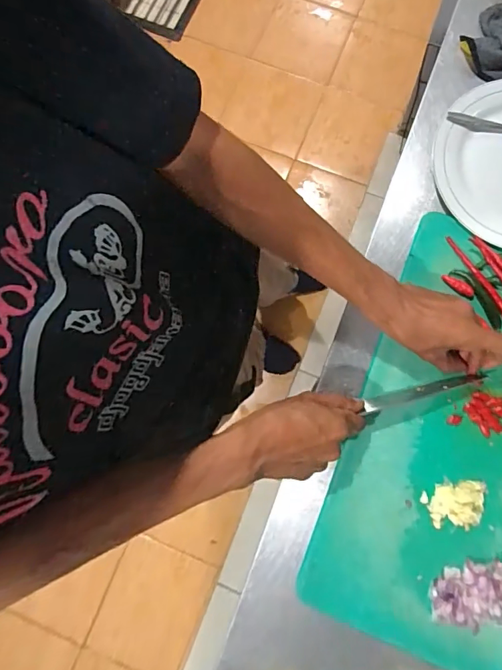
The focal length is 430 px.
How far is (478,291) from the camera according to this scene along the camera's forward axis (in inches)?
18.53

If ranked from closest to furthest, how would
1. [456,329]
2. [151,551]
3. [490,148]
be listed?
[456,329] → [490,148] → [151,551]

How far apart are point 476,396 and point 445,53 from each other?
44.8cm

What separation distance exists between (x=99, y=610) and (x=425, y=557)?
4.115 feet

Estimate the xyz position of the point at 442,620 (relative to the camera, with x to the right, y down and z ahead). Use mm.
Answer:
(202, 269, 499)

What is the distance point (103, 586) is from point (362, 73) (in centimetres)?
172.5

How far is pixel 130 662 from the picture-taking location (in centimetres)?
153.0

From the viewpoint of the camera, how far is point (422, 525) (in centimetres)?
51.2

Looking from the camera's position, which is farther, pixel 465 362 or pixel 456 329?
pixel 465 362

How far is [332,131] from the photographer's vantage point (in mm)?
1299

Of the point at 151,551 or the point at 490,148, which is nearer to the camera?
the point at 490,148

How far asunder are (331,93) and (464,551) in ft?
4.275

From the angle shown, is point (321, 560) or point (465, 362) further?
point (321, 560)

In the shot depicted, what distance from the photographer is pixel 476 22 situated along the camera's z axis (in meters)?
0.464

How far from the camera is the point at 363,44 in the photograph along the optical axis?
128.7 cm

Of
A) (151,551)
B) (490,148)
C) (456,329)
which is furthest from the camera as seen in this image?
(151,551)

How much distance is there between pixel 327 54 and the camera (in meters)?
1.370

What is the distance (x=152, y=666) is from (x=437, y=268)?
143.7cm

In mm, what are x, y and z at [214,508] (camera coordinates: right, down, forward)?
(-69, 438, 1452)

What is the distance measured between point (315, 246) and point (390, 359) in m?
0.192

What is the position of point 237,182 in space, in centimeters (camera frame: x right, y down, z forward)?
(-1.0, -13.0, 34.7)

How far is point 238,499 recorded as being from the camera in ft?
4.717

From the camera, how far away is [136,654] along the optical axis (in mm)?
1527
